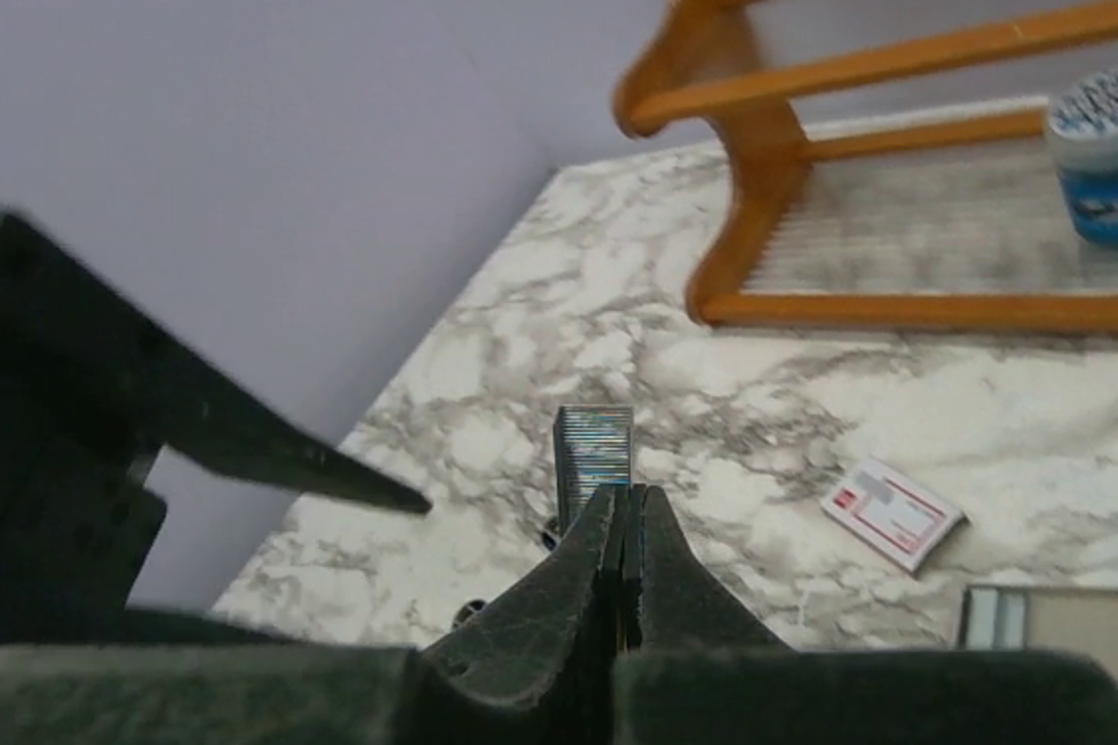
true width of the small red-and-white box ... 0.039 m
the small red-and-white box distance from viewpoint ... 0.438 m
